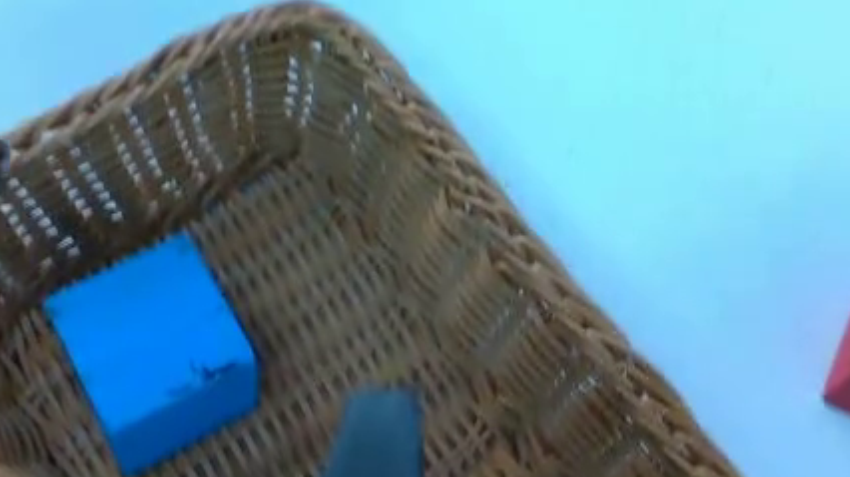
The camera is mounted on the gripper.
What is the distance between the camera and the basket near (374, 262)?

About 17.5 in from the camera.

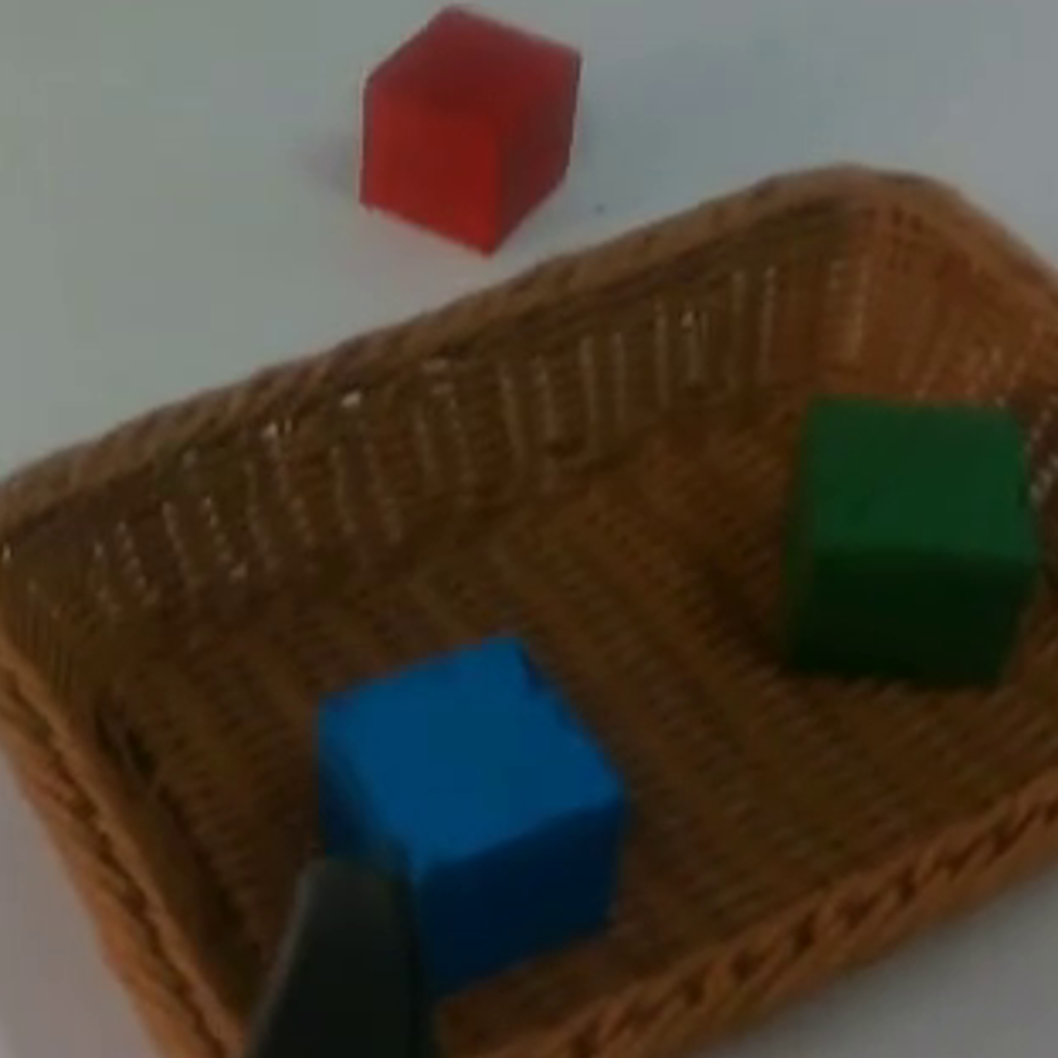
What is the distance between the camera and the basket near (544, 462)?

About 21.7 in from the camera.

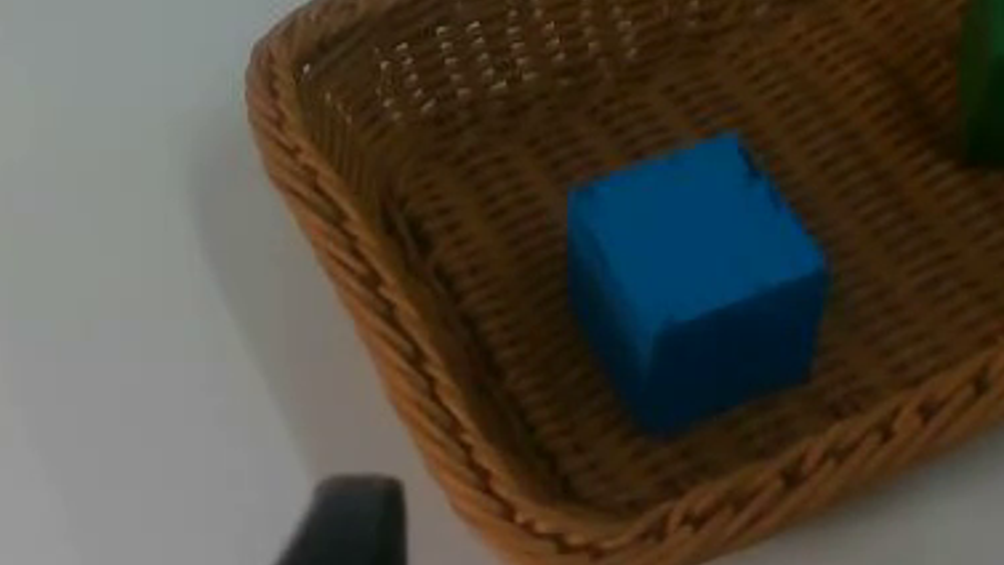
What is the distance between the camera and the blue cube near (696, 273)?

About 15.7 in from the camera.

